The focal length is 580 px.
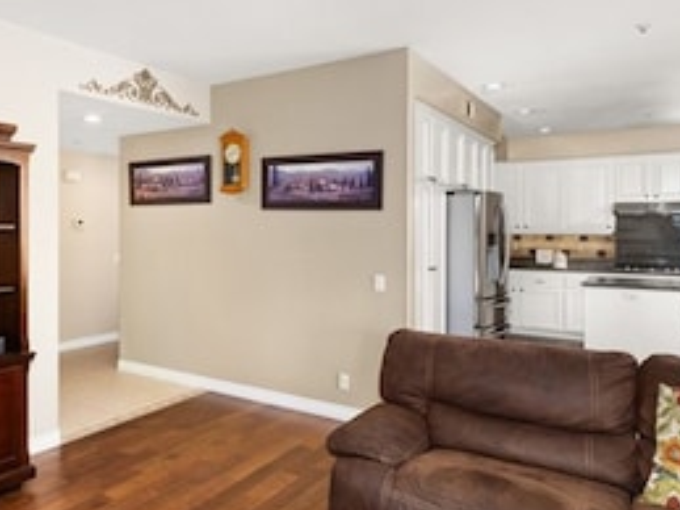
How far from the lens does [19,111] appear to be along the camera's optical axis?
3.18 metres

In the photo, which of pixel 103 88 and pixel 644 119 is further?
pixel 644 119

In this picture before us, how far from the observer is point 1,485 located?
2745mm

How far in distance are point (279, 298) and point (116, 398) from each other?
5.10ft

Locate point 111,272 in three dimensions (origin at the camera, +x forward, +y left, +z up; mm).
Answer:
(6743, 2902, -207)

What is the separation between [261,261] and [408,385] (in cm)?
216

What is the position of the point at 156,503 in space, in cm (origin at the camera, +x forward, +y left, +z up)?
(286, 98, -127)

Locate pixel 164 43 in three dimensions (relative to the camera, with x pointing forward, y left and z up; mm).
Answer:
(3697, 1222, 1433)

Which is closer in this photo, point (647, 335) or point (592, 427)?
point (592, 427)

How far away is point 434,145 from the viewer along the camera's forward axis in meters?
4.71

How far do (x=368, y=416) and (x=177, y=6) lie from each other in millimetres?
2382

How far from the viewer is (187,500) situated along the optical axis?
2.93 metres

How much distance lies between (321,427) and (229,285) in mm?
1397

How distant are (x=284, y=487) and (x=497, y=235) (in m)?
3.45

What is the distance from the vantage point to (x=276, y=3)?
3.20 meters

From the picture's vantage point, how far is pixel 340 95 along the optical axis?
4.40 meters

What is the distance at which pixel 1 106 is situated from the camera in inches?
121

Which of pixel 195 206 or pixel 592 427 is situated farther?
pixel 195 206

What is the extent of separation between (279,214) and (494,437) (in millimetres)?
2514

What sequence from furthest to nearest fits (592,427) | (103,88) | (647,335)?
(647,335)
(103,88)
(592,427)

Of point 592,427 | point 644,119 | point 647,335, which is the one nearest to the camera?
point 592,427

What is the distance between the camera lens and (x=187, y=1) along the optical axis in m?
3.04

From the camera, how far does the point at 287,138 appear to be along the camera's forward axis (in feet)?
15.0
